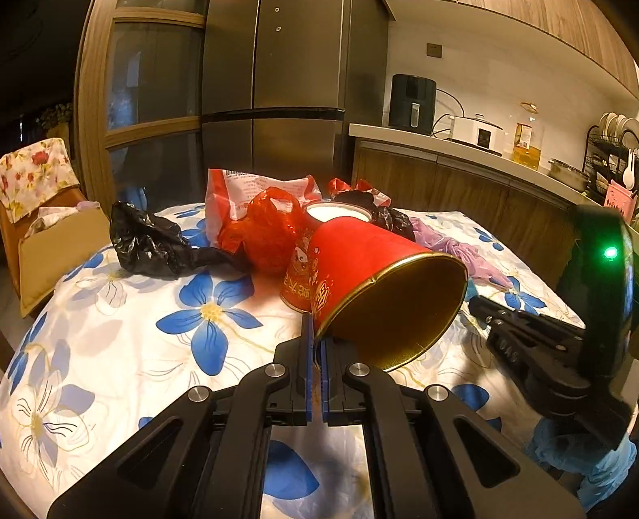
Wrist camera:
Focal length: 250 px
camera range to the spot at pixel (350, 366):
8.1 cm.
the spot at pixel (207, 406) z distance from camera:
6.0 cm.
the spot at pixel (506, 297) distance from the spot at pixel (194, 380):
33.4 cm.
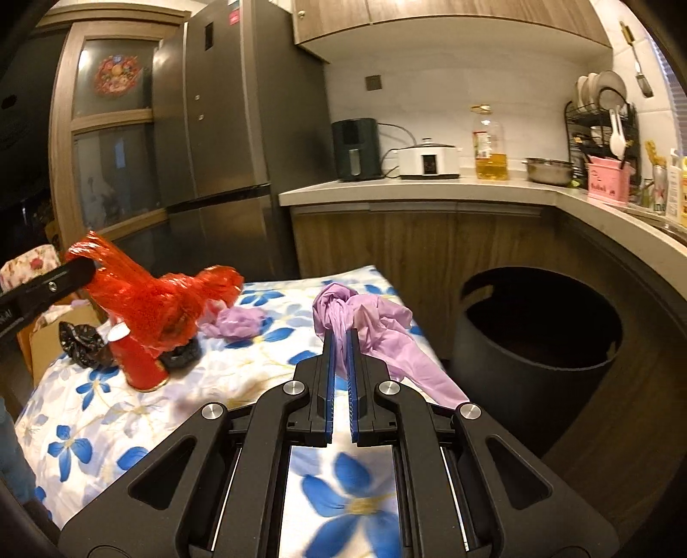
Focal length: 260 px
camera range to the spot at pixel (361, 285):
54.6 cm.
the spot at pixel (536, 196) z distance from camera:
61.2 cm.
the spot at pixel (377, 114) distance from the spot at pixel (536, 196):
95.4 cm.
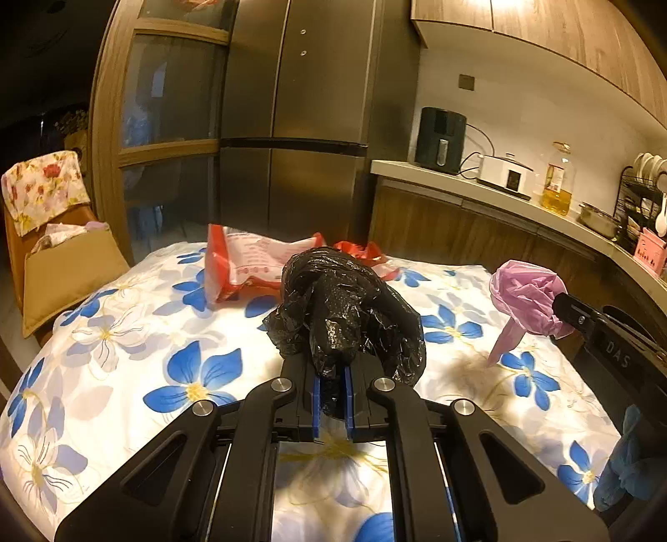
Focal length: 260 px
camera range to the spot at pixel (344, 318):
9.4 cm.
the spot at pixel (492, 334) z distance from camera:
29.7 cm.
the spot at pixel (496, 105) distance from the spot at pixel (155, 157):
167.1 cm.
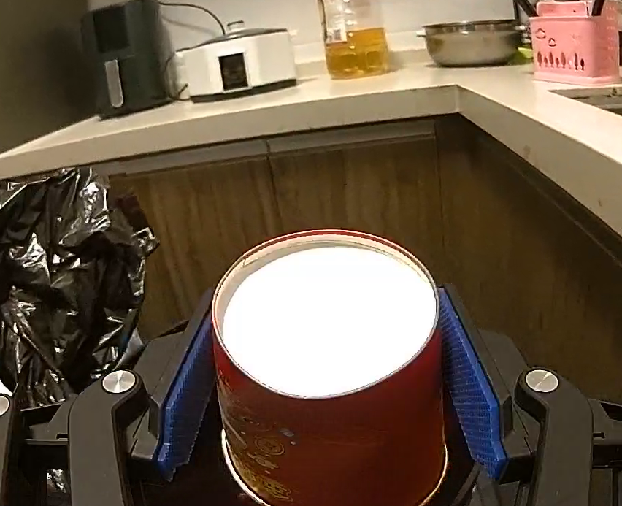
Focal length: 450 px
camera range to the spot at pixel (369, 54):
98.4 cm.
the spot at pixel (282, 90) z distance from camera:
93.7 cm.
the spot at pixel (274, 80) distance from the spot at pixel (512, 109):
67.5 cm.
